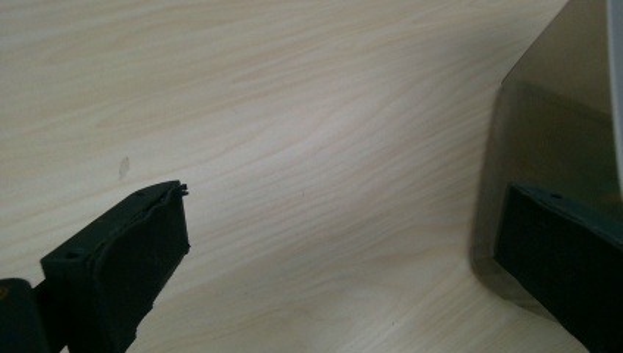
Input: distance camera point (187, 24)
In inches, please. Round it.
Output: 11 in
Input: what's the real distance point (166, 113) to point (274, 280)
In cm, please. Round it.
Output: 14 cm
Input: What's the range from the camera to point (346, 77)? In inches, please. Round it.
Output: 11 in
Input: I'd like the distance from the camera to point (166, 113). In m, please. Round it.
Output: 0.23 m
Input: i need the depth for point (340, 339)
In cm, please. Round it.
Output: 19 cm
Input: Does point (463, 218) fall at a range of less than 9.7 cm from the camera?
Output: no
